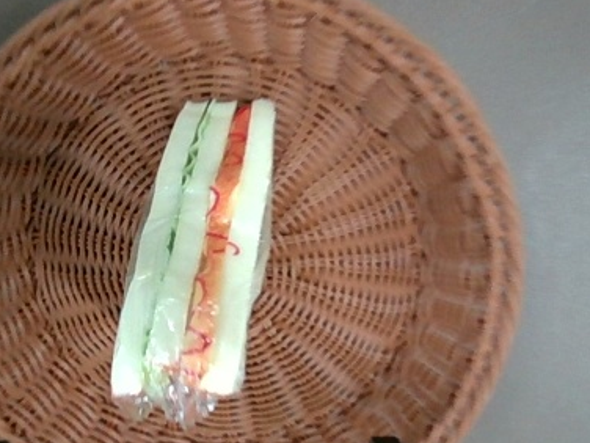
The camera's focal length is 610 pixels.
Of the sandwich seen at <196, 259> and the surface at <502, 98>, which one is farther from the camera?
The surface at <502, 98>.
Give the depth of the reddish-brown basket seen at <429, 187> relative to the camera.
31.4 cm.
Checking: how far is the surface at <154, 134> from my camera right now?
32.2 cm.
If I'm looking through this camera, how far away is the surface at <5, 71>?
27.3 cm.
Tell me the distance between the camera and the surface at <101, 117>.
32.0 cm.
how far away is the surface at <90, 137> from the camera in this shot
32.2 cm.
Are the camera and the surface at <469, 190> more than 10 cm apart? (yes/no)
Yes.
